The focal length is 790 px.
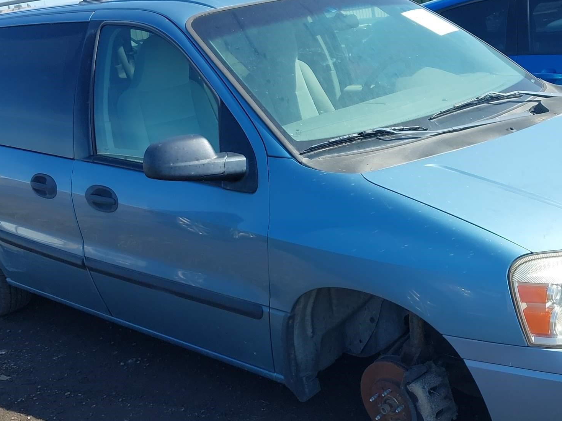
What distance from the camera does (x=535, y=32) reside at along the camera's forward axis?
19.6 ft

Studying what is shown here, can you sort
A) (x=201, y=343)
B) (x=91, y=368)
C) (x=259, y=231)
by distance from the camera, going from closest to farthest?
(x=259, y=231)
(x=201, y=343)
(x=91, y=368)

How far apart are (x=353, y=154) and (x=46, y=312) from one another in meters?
3.08

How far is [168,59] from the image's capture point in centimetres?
360

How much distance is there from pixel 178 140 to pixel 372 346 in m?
1.16

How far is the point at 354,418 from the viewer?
3417 millimetres

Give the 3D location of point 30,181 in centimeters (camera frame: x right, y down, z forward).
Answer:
(-129, -15, 421)

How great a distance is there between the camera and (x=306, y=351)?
127 inches

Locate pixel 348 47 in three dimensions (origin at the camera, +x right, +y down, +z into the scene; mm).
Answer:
(311, -749, 3662)

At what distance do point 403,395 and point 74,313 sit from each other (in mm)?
2937

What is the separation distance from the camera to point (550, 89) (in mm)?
3870

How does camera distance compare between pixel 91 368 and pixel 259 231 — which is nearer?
pixel 259 231

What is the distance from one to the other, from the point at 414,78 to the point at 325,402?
153 centimetres

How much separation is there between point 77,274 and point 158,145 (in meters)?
1.36

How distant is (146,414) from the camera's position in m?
3.79

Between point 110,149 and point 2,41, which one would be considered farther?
point 2,41

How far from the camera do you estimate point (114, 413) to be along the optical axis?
3.86 meters

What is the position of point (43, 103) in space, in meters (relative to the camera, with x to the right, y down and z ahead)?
(-1.22, -0.55, 4.21)

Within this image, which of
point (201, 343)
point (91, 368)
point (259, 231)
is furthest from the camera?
point (91, 368)

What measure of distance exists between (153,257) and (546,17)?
3.86m

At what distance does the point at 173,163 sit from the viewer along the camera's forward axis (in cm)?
305

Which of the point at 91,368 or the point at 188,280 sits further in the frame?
the point at 91,368

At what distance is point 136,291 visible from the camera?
3.81 m
